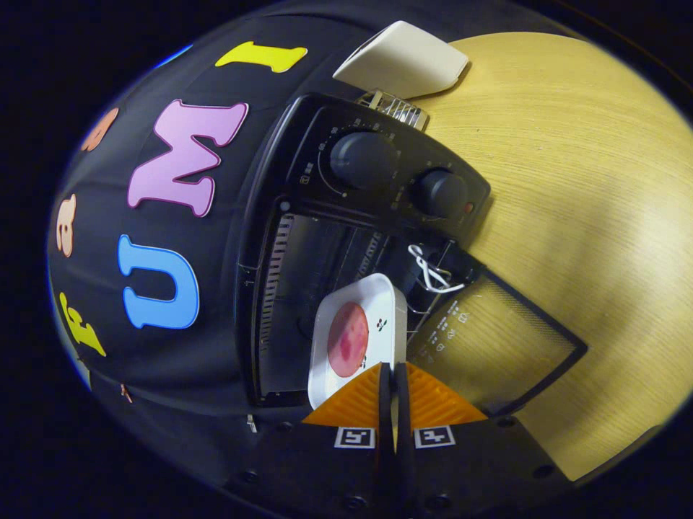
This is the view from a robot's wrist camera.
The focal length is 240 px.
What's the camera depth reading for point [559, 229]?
0.136 metres

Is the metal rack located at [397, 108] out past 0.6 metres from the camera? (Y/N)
N

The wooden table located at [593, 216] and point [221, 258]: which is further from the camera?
point [221, 258]

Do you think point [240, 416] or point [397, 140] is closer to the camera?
point [397, 140]

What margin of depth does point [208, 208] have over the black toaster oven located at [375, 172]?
0.456 metres

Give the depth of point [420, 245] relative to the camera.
0.181 metres

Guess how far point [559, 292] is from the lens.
0.131 metres

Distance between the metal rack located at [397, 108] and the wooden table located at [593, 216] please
0.322 metres

